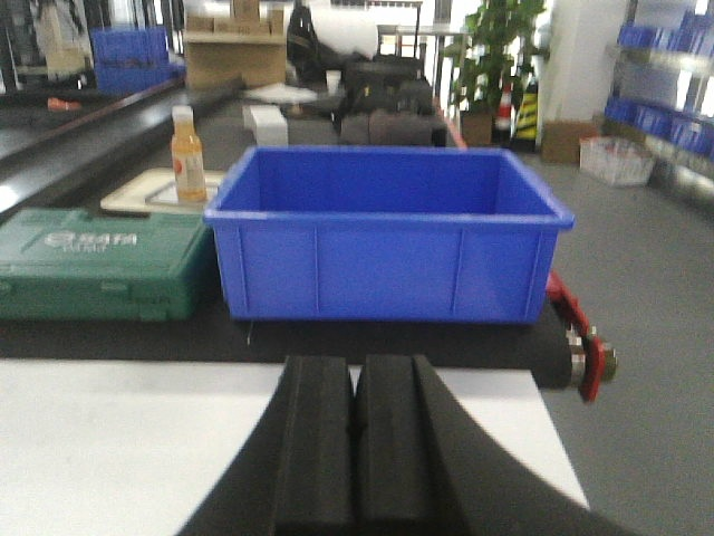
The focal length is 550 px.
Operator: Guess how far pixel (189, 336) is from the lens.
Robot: 0.775 m
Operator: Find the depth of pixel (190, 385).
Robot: 0.719 m
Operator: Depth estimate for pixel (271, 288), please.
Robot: 0.760 m
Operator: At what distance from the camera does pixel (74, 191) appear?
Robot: 1.184 m
